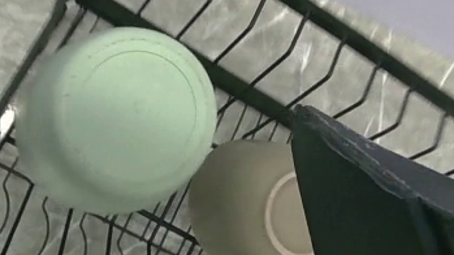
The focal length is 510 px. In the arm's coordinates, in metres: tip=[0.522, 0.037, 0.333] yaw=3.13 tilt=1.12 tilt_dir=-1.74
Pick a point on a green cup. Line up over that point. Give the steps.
Green cup: pixel (121, 116)
Where the gripper would land: (139, 114)
Offset right in the picture ≈ -0.006 m
Offset up in the picture ≈ -0.001 m
Picture right, in the arm's axes = (cos(yaw), sin(yaw)) = (cos(3.13), sin(3.13)) = (-1.000, 0.012)
Picture up, in the arm's axes = (-sin(yaw), cos(yaw)) = (-0.012, -1.000)
Move = offset right · picture right + offset up · picture up = -0.006 · (-1.000, 0.012) + (-0.001) · (-0.012, -1.000) = (0.006, 0.001) m
Target = tip + move = (0.522, 0.037) + (0.006, 0.001) = (0.528, 0.038) m
Distance to move = √(0.006² + 0.001²) = 0.006 m
Lined up before the move (within 0.02 m)? 0.006 < 0.02, so yes
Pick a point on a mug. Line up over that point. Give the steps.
Mug: pixel (264, 211)
Where the gripper would land: (139, 114)
Offset right in the picture ≈ 0.070 m
Offset up in the picture ≈ -0.033 m
Picture right, in the arm's axes = (cos(yaw), sin(yaw)) = (cos(3.13), sin(3.13)) = (-1.000, 0.012)
Picture up, in the arm's axes = (-sin(yaw), cos(yaw)) = (-0.012, -1.000)
Move = offset right · picture right + offset up · picture up = 0.070 · (-1.000, 0.012) + (-0.033) · (-0.012, -1.000) = (-0.070, 0.034) m
Target = tip + move = (0.522, 0.037) + (-0.070, 0.034) = (0.452, 0.071) m
Distance to move = √((-0.070)² + 0.034²) = 0.078 m
Lined up before the move (within 0.02 m)? 0.078 ≥ 0.02, so no
